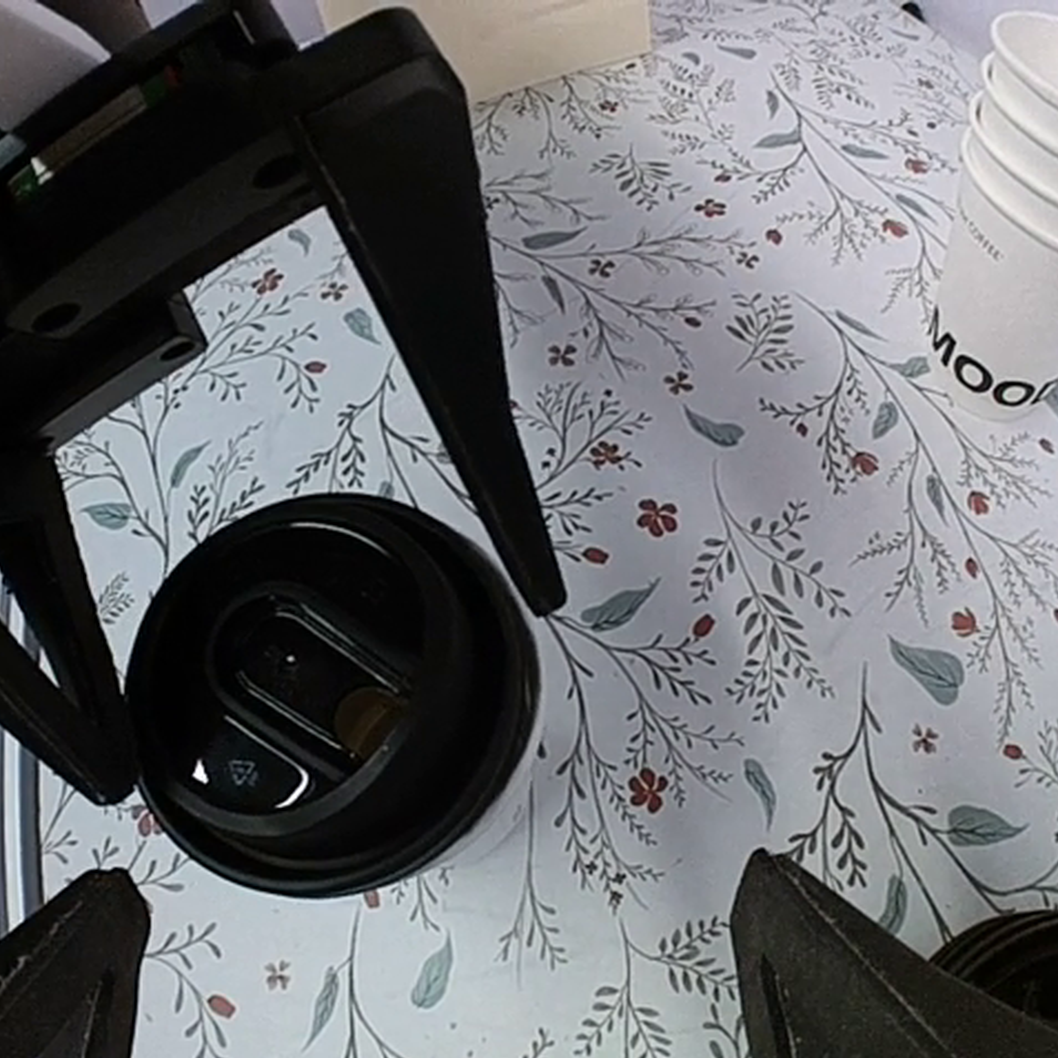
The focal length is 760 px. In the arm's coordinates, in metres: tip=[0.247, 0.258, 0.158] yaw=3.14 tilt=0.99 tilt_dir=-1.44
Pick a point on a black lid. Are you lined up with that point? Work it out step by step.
Black lid: at (329, 686)
Where the gripper would land if it went straight down: (526, 923)
Gap right in the image ≈ -0.026 m
Gap up in the image ≈ 0.045 m
Image right, in the arm's axes = (cos(yaw), sin(yaw)) = (cos(3.14), sin(3.14)) = (-1.000, 0.002)
Image up, in the arm's axes = (-sin(yaw), cos(yaw)) = (-0.002, -1.000)
Move = gap right × image right + gap up × image up = -0.026 × (-1.000, 0.002) + 0.045 × (-0.002, -1.000) = (0.026, -0.045) m
Goal = tip + move = (0.247, 0.258) + (0.026, -0.045) = (0.273, 0.213) m
Length of the move = √(0.026² + (-0.045)²) = 0.052 m
Lined up (within 0.02 m)? 0.052 ≥ 0.02, so no
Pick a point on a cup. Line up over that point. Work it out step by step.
Cup: at (1025, 298)
Where the gripper would land if it went straight down: (526, 923)
Gap right in the image ≈ 0.210 m
Gap up in the image ≈ 0.169 m
Image right, in the arm's axes = (cos(yaw), sin(yaw)) = (cos(3.14), sin(3.14)) = (-1.000, 0.002)
Image up, in the arm's axes = (-sin(yaw), cos(yaw)) = (-0.002, -1.000)
Move = gap right × image right + gap up × image up = 0.210 × (-1.000, 0.002) + 0.169 × (-0.002, -1.000) = (-0.210, -0.169) m
Goal = tip + move = (0.247, 0.258) + (-0.210, -0.169) = (0.037, 0.089) m
Length of the move = √((-0.210)² + (-0.169)²) = 0.270 m
Lined up already (within 0.02 m)? 0.270 ≥ 0.02, so no
